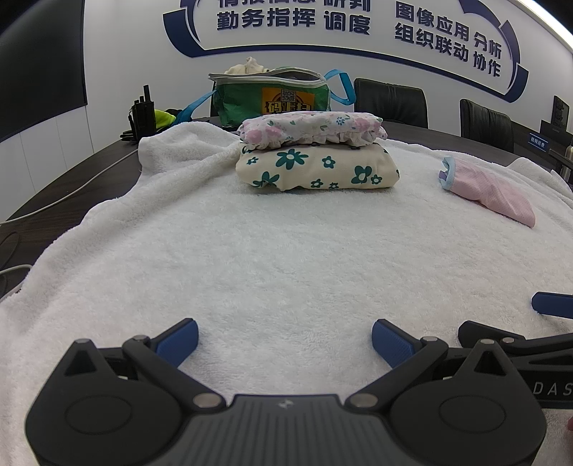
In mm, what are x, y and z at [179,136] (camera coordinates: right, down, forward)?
(-158, -184, 342)

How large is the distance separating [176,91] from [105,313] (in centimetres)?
264.1

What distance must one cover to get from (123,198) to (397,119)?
5.191 ft

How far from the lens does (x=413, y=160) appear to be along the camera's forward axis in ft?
1.411

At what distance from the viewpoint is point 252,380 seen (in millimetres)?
127

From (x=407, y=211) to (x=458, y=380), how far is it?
0.799 ft

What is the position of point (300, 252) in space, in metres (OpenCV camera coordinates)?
(0.012, -0.006, 0.212)

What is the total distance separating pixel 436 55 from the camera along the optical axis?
1704 millimetres

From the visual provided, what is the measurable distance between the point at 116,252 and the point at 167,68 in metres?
2.628

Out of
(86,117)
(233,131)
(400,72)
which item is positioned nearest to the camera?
(233,131)

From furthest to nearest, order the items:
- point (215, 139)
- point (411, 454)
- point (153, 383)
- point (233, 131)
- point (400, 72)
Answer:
point (400, 72), point (233, 131), point (215, 139), point (153, 383), point (411, 454)

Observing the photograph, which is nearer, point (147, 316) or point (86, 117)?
point (147, 316)

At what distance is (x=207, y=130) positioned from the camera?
39.6 centimetres

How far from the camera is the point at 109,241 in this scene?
0.218 meters

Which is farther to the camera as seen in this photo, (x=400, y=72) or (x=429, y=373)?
(x=400, y=72)

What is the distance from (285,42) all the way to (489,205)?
238.5cm

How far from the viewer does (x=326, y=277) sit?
7.42 inches

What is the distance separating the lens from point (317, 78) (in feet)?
1.697

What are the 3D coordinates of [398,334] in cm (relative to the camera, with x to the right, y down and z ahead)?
(5.3, 3.5, 11.4)

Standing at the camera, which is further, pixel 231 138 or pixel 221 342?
pixel 231 138

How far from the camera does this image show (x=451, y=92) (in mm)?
1925

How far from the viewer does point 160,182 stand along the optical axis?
0.269m

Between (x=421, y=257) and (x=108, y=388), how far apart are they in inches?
8.98
